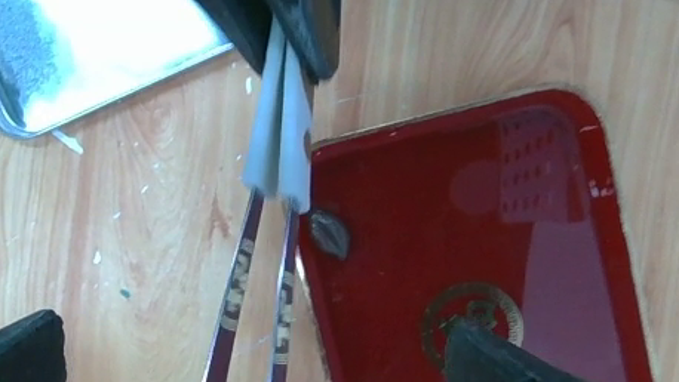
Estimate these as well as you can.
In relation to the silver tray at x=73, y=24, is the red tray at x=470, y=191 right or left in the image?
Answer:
Right
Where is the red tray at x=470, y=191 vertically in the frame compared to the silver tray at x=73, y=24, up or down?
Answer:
Down
